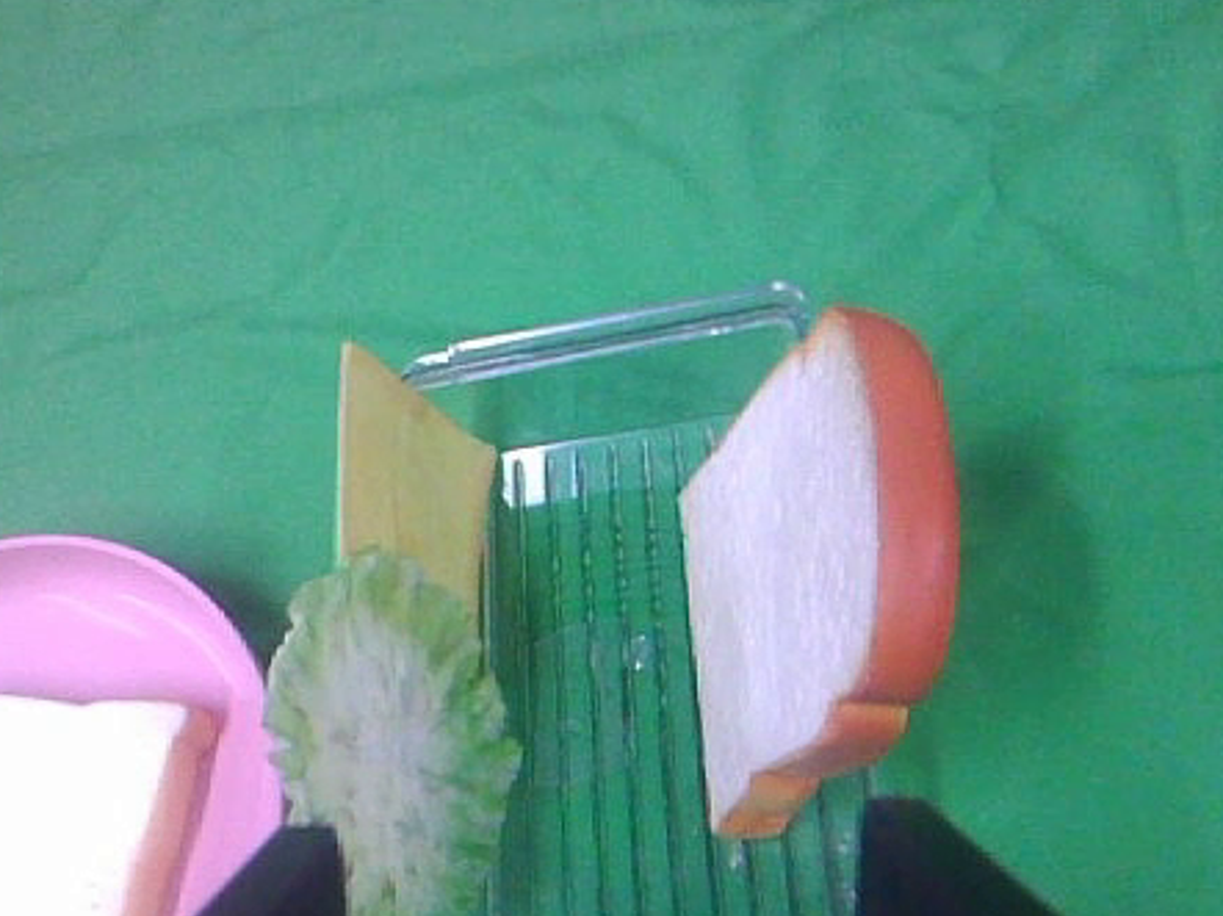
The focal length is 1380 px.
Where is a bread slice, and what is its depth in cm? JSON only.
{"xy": [820, 516], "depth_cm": 32.7}
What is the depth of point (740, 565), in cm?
37.9
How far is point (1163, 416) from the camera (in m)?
0.422
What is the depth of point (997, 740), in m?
0.392
